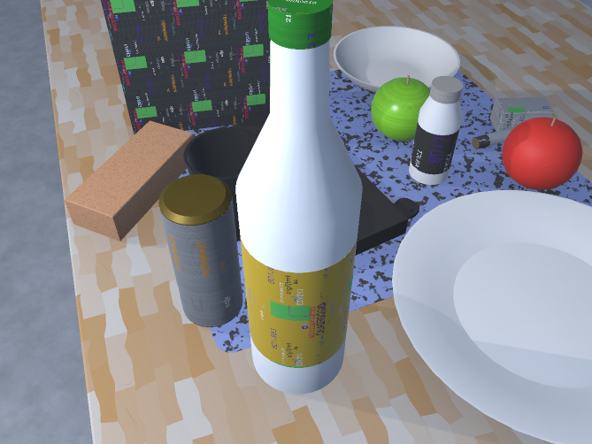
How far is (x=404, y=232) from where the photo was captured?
566 millimetres

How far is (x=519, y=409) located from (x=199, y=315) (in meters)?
0.259

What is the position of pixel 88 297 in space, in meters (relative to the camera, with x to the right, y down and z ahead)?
(-0.186, 0.068, 0.514)

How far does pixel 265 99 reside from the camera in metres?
0.678

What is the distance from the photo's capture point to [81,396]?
1.202m

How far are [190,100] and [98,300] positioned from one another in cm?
26.3

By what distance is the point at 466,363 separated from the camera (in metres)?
0.454

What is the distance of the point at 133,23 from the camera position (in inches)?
22.85

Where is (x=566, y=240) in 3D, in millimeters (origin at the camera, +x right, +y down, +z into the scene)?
(262, 17, 552)

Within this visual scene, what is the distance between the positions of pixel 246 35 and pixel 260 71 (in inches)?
1.86

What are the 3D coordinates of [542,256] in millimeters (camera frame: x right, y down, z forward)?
(235, 32, 543)

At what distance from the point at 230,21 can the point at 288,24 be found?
0.375 meters

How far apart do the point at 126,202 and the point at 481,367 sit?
0.352 meters

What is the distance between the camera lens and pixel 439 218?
557mm

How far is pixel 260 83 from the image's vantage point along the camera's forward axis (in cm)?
66.2

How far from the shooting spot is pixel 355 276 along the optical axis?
531 millimetres

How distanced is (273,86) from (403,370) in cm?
27.8

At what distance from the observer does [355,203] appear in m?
0.328

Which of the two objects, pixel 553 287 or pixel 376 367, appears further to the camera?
pixel 553 287
